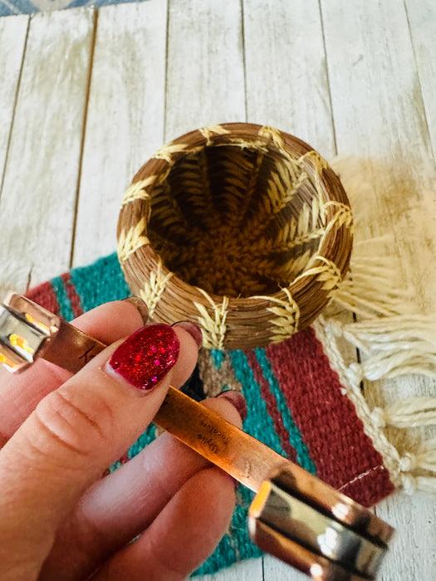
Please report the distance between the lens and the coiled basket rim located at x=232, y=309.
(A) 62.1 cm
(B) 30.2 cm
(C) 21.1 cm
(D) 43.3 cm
B
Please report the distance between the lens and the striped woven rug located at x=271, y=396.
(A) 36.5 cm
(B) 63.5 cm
A
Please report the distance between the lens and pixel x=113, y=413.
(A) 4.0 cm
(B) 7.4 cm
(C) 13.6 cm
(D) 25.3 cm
D
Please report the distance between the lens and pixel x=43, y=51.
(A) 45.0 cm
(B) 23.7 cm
A
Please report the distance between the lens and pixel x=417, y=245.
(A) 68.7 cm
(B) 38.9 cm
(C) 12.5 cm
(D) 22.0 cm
B
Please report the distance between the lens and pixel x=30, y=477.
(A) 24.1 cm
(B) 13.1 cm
A
